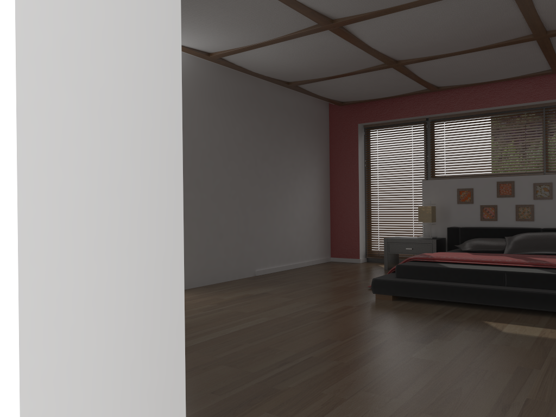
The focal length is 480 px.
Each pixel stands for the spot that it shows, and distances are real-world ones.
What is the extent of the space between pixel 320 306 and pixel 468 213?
3.12m

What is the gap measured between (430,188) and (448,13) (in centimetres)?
313

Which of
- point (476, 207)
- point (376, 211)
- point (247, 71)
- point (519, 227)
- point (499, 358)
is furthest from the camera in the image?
point (376, 211)

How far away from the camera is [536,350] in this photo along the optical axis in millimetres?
2773

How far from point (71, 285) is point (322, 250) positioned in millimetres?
6949

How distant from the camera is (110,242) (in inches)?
20.0

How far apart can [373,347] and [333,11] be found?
254 centimetres

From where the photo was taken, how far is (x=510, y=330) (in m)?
3.23

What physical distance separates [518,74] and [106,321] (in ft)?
20.0

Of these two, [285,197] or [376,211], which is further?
[376,211]

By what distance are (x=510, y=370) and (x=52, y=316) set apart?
8.29 feet

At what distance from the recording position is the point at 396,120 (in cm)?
699

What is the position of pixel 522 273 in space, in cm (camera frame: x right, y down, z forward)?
(193, 52, 381)

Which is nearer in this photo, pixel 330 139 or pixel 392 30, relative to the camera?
pixel 392 30

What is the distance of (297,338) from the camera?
10.1ft

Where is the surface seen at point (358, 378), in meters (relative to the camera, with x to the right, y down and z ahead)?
(0.39, 0.83, 2.36)

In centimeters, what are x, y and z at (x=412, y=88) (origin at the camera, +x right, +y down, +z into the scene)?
(173, -155, 619)

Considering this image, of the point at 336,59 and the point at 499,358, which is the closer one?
the point at 499,358

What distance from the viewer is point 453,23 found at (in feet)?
12.9

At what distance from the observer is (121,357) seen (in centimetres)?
52

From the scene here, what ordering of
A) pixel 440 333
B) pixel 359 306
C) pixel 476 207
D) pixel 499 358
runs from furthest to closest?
pixel 476 207 > pixel 359 306 > pixel 440 333 > pixel 499 358

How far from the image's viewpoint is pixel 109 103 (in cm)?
51

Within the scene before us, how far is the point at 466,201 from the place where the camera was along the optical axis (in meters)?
6.26
